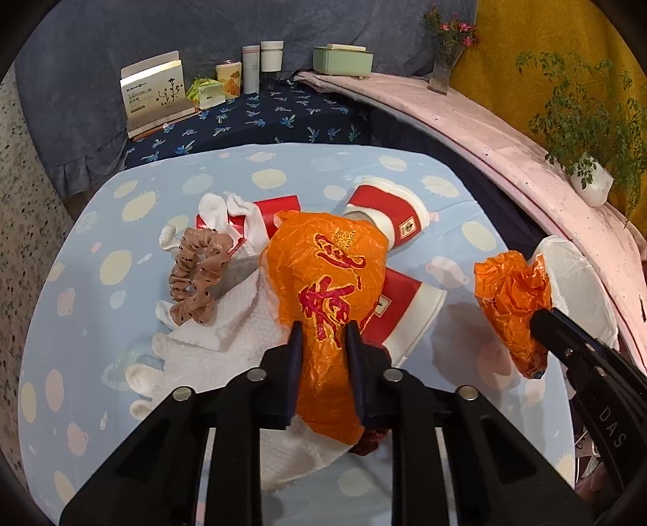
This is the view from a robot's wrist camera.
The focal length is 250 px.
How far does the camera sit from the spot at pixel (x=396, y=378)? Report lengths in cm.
7.4
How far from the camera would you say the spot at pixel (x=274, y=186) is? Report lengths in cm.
30.4
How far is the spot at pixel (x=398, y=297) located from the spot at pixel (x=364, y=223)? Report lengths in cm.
5.7
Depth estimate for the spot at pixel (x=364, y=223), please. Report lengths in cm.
16.4
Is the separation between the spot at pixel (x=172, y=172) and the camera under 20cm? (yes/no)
no
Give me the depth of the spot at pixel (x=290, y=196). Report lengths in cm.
21.5
